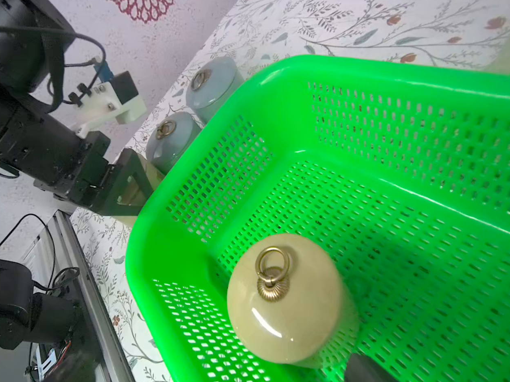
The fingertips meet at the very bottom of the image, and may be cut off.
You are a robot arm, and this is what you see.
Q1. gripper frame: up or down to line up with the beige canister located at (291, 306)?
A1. Down.

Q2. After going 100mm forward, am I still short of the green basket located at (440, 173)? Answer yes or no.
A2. Yes.

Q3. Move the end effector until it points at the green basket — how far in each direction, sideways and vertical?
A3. 175mm right and 20mm up.

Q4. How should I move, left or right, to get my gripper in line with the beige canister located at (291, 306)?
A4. Right.

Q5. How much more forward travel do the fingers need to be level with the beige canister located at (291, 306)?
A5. Approximately 65mm.

